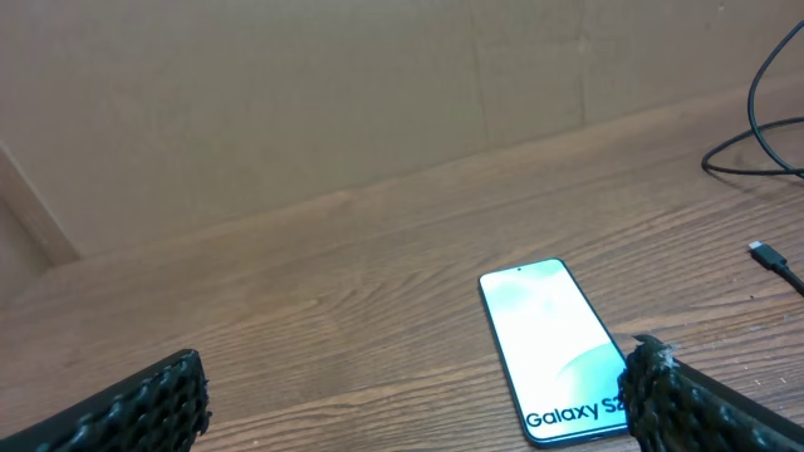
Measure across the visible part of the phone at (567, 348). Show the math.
True span ≈ 7.5 cm
Edge pixels: (505, 368), (610, 336)
Span in the image = √((610 − 505)² + (368 − 336)²) = 110 px
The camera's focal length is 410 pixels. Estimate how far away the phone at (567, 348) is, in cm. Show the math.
Depth = focal length × true span ÷ span in the image = 410 × 7.5 ÷ 110 = 28.0 cm
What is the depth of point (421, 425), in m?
0.266
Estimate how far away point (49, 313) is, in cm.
52.4
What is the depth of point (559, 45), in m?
0.562
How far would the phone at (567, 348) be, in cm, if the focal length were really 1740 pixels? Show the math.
Depth = focal length × true span ÷ span in the image = 1740 × 7.5 ÷ 110 = 118.6 cm
